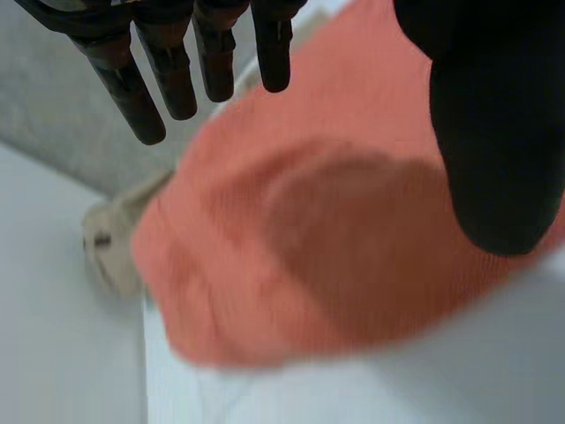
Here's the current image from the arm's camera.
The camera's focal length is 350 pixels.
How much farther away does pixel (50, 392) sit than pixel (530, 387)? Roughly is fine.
146 mm
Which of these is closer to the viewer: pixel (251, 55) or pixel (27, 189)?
pixel (27, 189)
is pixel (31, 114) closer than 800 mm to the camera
yep
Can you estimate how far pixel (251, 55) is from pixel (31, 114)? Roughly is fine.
397 mm
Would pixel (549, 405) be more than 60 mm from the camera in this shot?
yep
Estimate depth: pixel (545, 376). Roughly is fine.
130 mm
